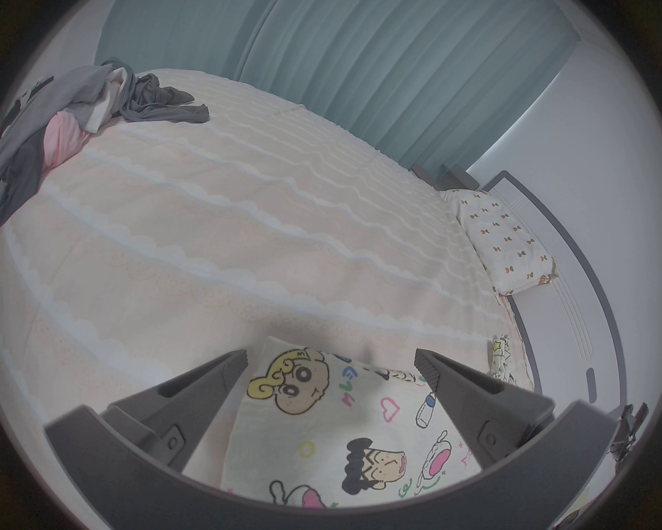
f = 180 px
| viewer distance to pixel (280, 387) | 9 centimeters |
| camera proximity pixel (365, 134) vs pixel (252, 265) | Pixel (252, 265) |
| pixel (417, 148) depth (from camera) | 106 centimeters |
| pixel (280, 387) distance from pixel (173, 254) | 12 centimeters |
